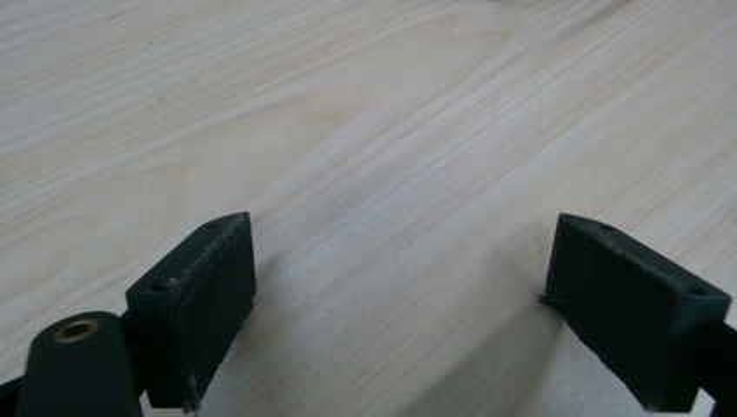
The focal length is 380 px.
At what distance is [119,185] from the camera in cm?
12.7

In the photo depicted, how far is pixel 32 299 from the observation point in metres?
0.110

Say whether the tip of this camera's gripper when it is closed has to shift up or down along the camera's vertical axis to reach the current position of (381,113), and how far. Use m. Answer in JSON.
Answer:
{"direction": "up", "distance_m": 0.042}

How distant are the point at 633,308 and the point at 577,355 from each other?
0.127ft

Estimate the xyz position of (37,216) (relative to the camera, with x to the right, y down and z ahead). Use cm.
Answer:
(-10.8, 0.2, 12.2)

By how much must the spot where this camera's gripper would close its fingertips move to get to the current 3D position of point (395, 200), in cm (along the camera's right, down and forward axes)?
(-0.1, -1.0, 0.9)

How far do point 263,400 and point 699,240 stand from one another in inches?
5.32

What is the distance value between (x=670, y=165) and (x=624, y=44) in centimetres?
6.0

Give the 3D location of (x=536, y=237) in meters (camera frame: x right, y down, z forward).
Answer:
(0.052, 0.009, 0.116)

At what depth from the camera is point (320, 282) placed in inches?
4.36

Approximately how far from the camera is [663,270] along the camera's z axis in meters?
0.065

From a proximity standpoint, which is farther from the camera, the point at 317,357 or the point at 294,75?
the point at 294,75

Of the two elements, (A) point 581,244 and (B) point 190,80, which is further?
(B) point 190,80

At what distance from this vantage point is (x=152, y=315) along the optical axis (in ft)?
0.197

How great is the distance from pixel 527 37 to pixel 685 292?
5.11 inches

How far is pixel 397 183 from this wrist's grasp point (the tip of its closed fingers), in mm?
20

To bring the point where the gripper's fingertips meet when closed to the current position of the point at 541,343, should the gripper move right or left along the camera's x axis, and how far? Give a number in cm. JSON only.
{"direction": "right", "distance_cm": 3.7}

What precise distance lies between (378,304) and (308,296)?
2.0 centimetres

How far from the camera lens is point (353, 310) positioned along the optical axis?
10.7cm

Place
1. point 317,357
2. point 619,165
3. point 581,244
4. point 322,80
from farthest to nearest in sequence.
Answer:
point 322,80 > point 619,165 > point 317,357 > point 581,244

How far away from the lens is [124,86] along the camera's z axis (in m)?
0.148

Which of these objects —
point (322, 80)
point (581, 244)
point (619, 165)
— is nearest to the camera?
point (581, 244)

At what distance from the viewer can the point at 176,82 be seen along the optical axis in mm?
148

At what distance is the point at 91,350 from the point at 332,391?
0.060m

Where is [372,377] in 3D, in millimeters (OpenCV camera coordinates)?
(1, 44, 99)

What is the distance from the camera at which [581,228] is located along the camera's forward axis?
81mm

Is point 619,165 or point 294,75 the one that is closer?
point 619,165
